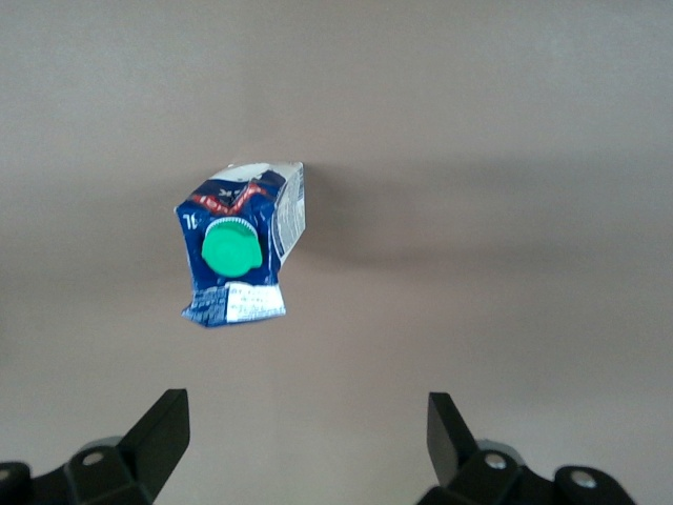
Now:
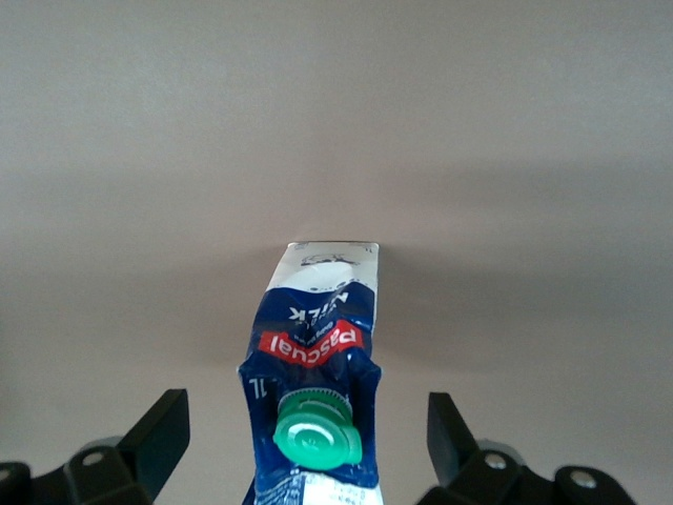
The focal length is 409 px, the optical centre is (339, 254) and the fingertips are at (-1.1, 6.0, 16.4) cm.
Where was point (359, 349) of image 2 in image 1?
[262, 196]
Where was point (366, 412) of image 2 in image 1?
[266, 235]
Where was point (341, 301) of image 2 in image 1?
[256, 178]
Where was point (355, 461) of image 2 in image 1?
[258, 264]
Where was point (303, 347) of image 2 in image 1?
[226, 206]
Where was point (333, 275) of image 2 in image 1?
[256, 170]
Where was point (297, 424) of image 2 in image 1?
[217, 239]
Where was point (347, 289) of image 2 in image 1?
[263, 174]
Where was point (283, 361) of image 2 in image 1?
[209, 209]
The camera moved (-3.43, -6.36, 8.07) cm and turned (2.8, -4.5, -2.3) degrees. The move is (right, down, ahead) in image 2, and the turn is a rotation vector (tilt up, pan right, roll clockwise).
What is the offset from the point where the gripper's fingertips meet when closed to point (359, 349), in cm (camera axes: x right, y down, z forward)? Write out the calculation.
Same point in image 1: (262, 196)
Lens distortion: small
With the camera's turn undone = (262, 196) rotated by (-2.8, 4.5, 2.3) degrees = (297, 214)
Parallax in y = 214 − 349 = -135 px
Pixels from centre = 214 − 254 = -40 px
Depth = (focal length × move down − pixels from centre × move ahead) / parallax = (409 × (-6.36) − (-40) × 8.07) / (-135) = (-2601.24 − (-322.8)) / (-135) = -2278.44 / (-135) = 16.9 cm
Right of the camera = (x − centre x) × depth / focal length = (359 − 339) × 16.9 / 409 = 0.8 cm
Down from the camera = (y − centre y) × depth / focal length = (349 − 254) × 16.9 / 409 = 3.9 cm
Offset = (right, down, depth) − fingertips = (0.8, 3.9, 16.9) − (-1.1, 6.0, 16.4) = (1.9, -2.1, 0.5) cm
Would closing now pinch that exact spot? no
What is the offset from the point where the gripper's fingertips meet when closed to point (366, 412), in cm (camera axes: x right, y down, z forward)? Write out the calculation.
Same point in image 1: (266, 235)
Lens distortion: small
With the camera's turn undone = (266, 235) rotated by (-2.8, 4.5, 2.3) degrees = (299, 253)
Parallax in y = 253 − 412 = -159 px
Pixels from centre = 253 − 254 = -1 px
Depth = (focal length × move down − pixels from centre × move ahead) / parallax = (409 × (-6.36) − (-1) × 8.07) / (-159) = (-2601.24 − (-8.07)) / (-159) = -2593.17 / (-159) = 16.3 cm
Right of the camera = (x − centre x) × depth / focal length = (366 − 339) × 16.3 / 409 = 1.1 cm
Down from the camera = (y − centre y) × depth / focal length = (412 − 254) × 16.3 / 409 = 6.3 cm
Offset = (right, down, depth) − fingertips = (1.1, 6.3, 16.3) − (-1.1, 6.0, 16.4) = (2.2, 0.3, -0.1) cm
Would closing now pinch that exact spot? maybe
